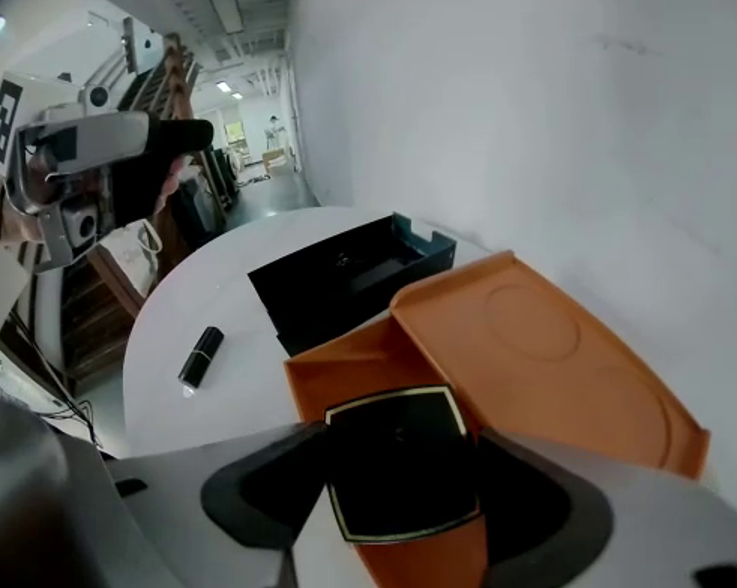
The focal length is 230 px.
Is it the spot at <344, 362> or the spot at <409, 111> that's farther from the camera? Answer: the spot at <409, 111>
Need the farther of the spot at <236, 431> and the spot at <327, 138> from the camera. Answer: the spot at <327, 138>
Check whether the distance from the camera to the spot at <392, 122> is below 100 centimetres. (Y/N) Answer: Y
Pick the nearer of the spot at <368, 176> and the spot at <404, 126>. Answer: the spot at <404, 126>
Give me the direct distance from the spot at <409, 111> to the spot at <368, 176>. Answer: 39.9 centimetres
